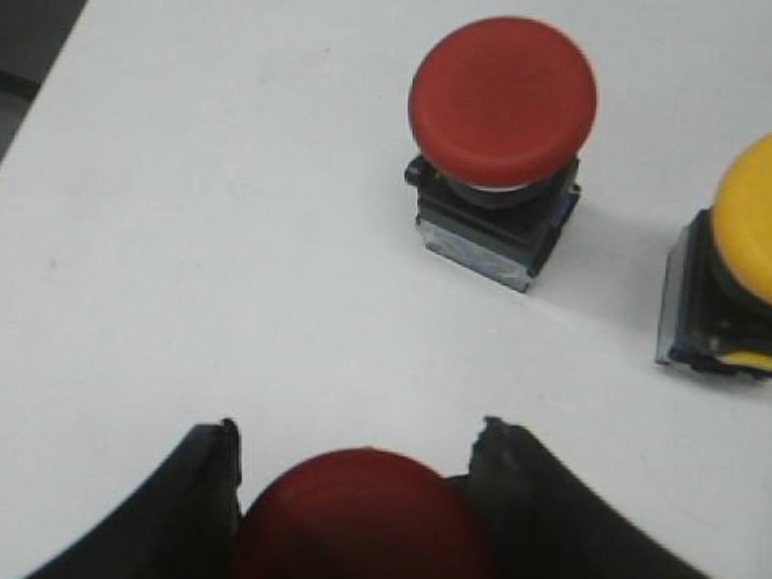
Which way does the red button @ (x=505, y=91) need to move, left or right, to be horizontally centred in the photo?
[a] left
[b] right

[a]

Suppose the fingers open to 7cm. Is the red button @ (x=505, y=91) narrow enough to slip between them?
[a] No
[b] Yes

[b]

